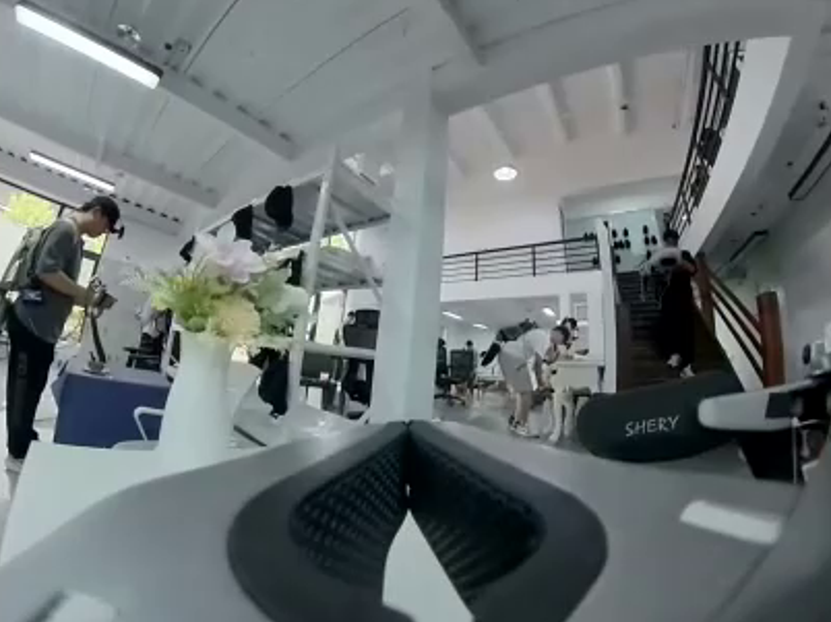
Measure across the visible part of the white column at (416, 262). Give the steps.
Physical span ≈ 29.8 cm
Edge pixels: (385, 259), (440, 265)
Span in pixels = sqrt((440 - 385)^2 + (265 - 259)^2) = 55 px
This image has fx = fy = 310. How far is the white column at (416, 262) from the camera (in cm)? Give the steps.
Depth = focal length * physical span / span in pixels = 310 * 29.8 / 55 = 168.0 cm
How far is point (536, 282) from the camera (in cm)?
712.6
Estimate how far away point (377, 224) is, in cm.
206.7
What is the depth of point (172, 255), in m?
4.600
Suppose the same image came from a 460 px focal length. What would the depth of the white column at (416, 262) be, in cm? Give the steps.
Depth = focal length * physical span / span in pixels = 460 * 29.8 / 55 = 249.2 cm
